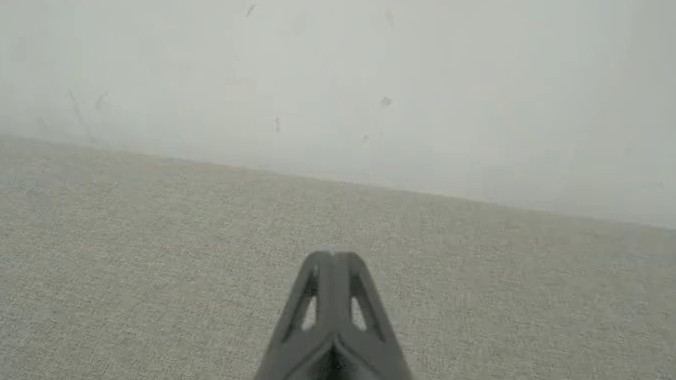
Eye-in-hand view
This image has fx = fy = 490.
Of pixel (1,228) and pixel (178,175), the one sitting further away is pixel (178,175).
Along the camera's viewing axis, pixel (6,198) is 40 cm out.
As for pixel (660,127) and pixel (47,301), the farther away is pixel (660,127).
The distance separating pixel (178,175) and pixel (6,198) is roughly 14 cm.
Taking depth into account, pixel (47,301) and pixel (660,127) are 56 cm apart.
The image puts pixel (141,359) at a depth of 25 cm.
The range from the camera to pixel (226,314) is 29 cm.
